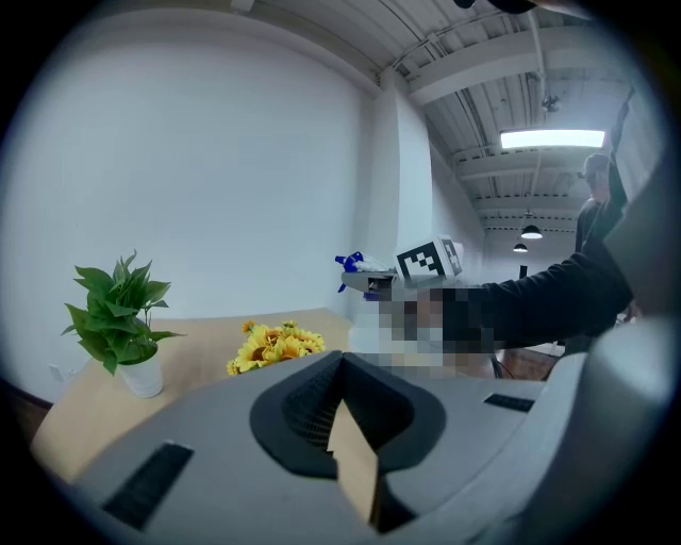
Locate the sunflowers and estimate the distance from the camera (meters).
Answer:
[275, 346], 0.325 meters

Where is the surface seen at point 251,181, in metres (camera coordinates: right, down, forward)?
(-0.451, -0.459, 0.684)

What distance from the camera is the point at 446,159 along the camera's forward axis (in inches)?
94.36

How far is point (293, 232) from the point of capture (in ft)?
2.813

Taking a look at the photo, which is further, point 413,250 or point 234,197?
point 234,197

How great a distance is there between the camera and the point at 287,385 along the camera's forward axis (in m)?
0.064

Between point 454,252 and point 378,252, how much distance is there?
925mm

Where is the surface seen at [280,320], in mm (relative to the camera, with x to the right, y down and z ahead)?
(-314, 250, 780)

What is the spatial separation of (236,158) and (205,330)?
2.712ft

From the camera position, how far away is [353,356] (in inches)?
3.91

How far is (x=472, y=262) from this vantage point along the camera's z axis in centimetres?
374.7

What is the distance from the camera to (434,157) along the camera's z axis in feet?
7.047

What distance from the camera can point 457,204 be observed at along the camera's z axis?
277.6 centimetres

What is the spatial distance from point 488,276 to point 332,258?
5.816 meters

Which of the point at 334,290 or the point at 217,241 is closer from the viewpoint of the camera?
the point at 217,241

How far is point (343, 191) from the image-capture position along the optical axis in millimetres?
1003

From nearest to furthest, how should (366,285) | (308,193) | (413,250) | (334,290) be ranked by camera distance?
(413,250) → (366,285) → (308,193) → (334,290)

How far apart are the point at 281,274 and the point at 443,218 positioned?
279.0 centimetres
